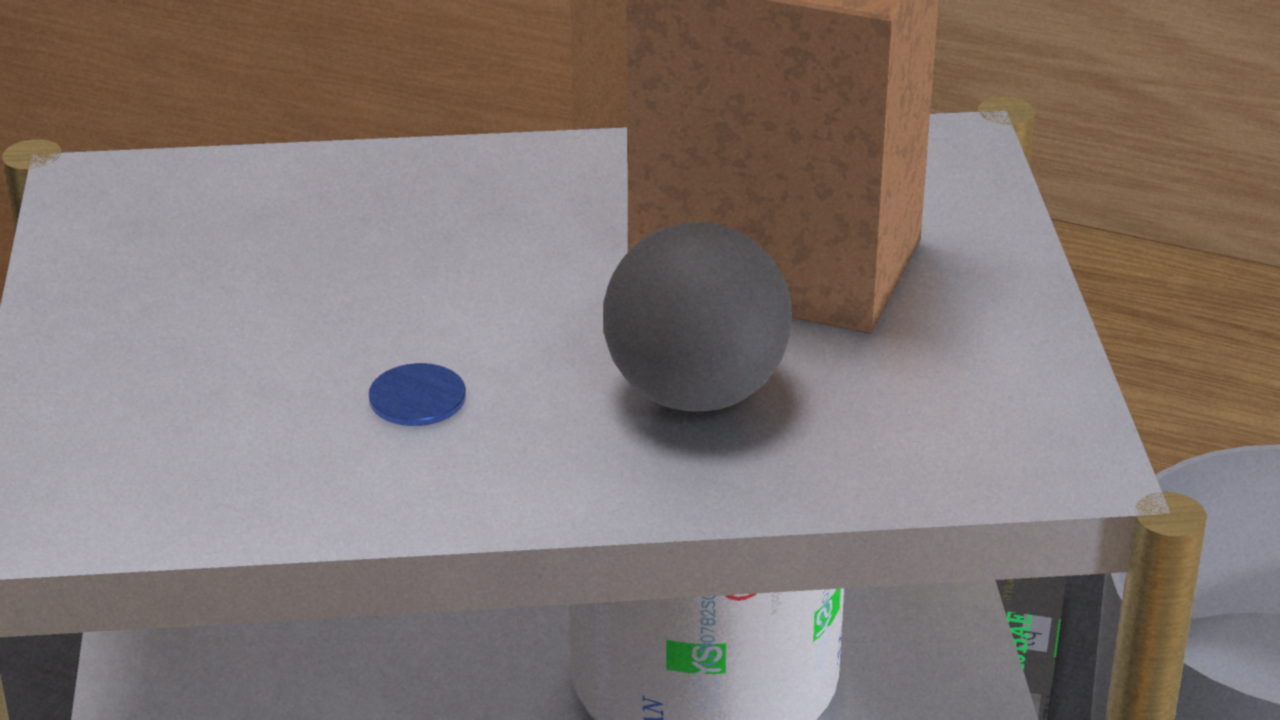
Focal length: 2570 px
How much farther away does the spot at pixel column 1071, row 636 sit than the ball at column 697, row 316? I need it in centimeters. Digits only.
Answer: 59.5
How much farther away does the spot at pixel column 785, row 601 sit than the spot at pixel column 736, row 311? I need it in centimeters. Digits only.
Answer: 9.4
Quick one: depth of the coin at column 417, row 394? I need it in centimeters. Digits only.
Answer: 59.0
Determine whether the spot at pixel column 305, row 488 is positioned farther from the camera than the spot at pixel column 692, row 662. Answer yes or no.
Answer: No
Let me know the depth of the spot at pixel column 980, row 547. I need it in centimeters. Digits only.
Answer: 55.8
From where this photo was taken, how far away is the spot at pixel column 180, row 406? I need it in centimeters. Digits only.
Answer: 58.9
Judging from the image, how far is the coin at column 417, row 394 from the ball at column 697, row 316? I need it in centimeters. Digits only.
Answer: 7.2
